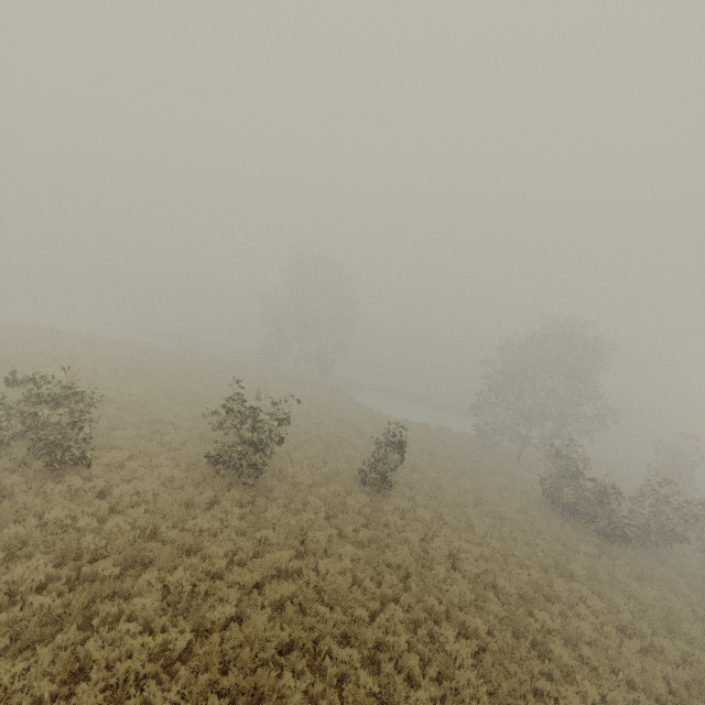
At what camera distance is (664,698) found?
898 cm

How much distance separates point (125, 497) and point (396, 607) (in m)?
8.32

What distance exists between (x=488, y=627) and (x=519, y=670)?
1.65 m

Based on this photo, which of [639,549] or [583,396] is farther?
[583,396]

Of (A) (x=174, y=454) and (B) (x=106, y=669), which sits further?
(A) (x=174, y=454)

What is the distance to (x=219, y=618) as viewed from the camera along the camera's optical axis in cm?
777

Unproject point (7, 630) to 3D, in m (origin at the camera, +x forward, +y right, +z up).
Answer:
(6.04, -5.92, -4.77)

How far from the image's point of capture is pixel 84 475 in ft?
35.3

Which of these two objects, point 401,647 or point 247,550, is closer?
point 401,647

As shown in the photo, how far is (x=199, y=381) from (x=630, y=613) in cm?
2848

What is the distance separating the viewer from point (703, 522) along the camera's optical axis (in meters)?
22.4

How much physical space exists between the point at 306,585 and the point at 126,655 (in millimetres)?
4240

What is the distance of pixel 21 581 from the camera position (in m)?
6.82

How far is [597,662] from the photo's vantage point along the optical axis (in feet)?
30.0

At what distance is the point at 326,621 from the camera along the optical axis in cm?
830

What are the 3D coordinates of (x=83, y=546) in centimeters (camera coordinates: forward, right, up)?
(796, -608, -439)

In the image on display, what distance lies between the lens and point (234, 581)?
860 cm

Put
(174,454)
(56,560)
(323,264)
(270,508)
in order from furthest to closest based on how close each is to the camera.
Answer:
(323,264) > (174,454) > (270,508) > (56,560)

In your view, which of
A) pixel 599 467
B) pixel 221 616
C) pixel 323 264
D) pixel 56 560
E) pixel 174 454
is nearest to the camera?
pixel 221 616
